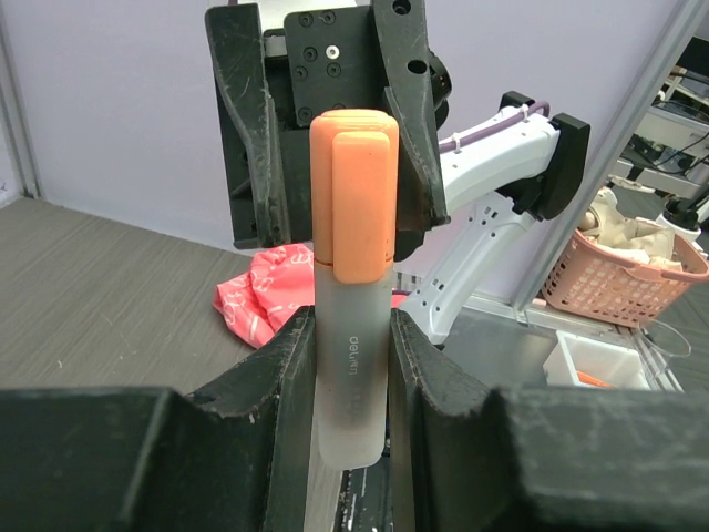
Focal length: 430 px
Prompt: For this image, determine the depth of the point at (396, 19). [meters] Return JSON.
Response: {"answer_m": 0.179}

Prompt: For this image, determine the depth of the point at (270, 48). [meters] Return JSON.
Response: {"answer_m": 0.193}

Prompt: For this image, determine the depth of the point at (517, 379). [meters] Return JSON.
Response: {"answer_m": 0.729}

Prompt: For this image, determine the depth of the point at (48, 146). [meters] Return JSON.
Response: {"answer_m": 0.820}

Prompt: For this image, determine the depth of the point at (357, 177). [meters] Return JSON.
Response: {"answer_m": 0.111}

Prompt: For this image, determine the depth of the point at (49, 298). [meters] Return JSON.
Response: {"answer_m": 0.652}

